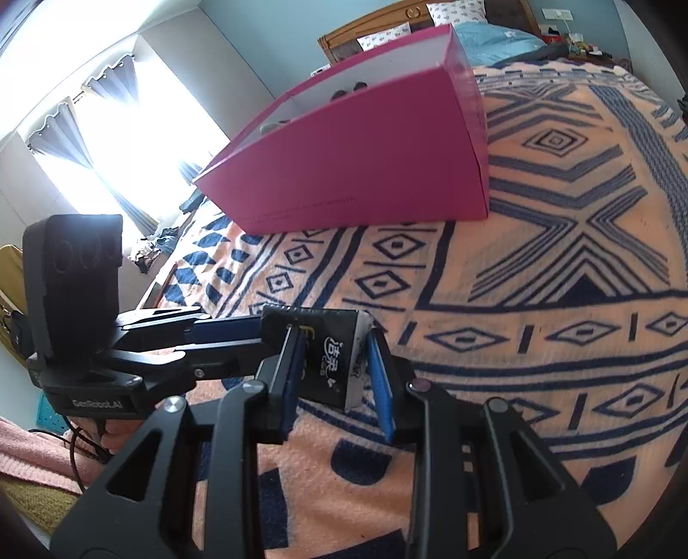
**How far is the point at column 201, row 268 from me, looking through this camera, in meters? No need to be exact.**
0.37 meters

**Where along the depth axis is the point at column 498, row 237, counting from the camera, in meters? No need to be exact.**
0.14 meters

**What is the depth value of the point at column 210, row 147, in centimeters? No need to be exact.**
232 centimeters

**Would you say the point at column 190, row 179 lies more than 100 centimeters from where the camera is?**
yes

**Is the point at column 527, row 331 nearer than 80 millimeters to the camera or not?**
no

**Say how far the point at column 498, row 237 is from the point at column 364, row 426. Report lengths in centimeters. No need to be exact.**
14 centimeters

